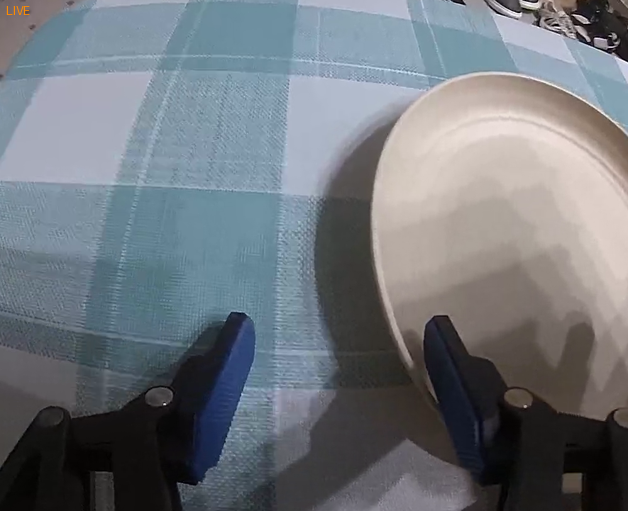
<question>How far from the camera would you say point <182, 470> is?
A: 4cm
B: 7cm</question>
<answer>B</answer>
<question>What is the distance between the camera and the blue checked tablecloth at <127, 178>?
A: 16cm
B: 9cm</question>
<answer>A</answer>
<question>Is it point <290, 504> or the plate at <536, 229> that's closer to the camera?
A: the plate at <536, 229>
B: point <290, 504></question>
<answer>B</answer>
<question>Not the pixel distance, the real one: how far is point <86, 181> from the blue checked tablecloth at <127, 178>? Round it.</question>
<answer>2cm</answer>
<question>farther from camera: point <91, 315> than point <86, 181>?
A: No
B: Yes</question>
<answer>A</answer>
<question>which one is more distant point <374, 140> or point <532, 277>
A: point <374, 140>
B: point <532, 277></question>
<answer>A</answer>
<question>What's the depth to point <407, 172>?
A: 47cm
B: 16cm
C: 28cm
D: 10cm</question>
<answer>B</answer>
